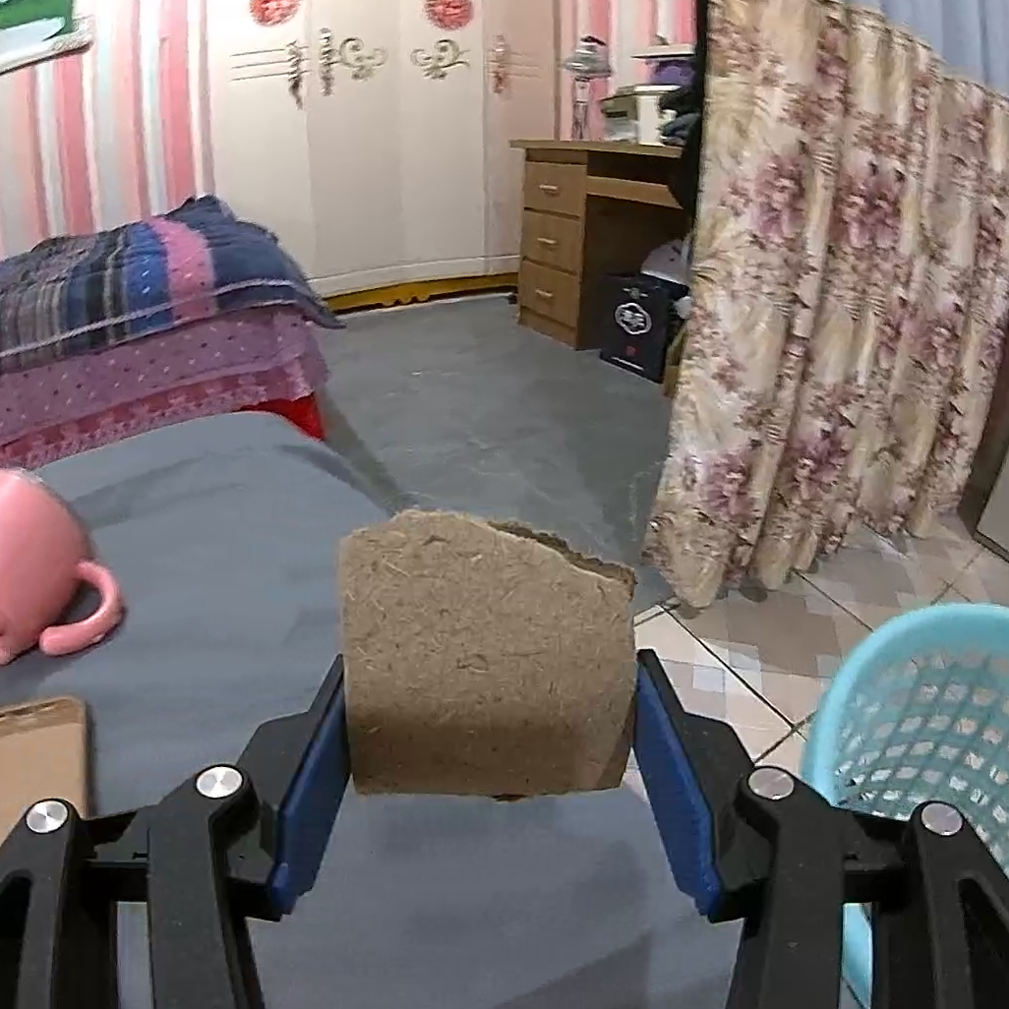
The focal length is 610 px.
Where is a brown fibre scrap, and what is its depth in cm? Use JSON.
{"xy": [490, 644], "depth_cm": 10.2}
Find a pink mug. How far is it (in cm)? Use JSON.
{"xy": [14, 555], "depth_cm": 21.3}
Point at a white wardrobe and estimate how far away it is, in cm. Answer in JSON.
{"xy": [381, 53], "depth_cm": 193.9}
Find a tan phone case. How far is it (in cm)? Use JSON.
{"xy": [20, 754], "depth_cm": 17.8}
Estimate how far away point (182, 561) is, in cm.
28.7
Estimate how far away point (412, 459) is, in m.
1.42
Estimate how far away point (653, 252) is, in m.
1.89
